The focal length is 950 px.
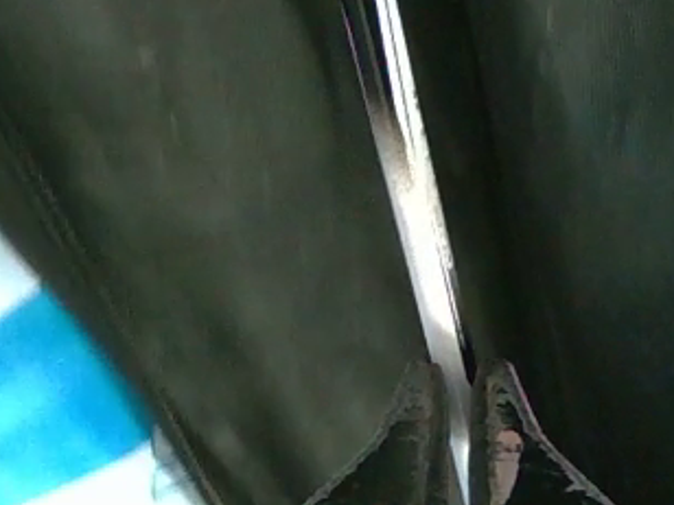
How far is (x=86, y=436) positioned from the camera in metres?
0.187

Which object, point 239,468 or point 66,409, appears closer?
point 66,409

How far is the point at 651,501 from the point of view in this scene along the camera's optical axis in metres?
0.194

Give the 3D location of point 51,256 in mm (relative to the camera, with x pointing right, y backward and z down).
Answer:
(-48, -172, 1)

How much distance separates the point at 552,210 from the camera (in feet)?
0.550

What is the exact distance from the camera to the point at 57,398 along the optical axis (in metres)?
0.182

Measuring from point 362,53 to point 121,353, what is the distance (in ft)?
0.238

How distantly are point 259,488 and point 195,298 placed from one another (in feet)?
0.166

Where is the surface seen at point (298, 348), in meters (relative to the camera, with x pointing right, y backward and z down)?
(-0.007, -0.195, 0.020)

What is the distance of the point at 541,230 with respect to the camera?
17.2 cm

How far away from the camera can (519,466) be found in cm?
9.5

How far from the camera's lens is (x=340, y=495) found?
9.1 centimetres

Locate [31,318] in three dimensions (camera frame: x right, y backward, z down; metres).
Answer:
(-0.053, -0.177, 0.012)

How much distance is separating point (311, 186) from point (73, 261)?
1.73 inches

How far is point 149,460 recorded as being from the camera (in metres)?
0.199

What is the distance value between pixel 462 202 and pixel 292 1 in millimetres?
46

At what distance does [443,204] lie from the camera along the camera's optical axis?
0.574ft

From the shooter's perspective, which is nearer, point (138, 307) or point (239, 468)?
point (138, 307)
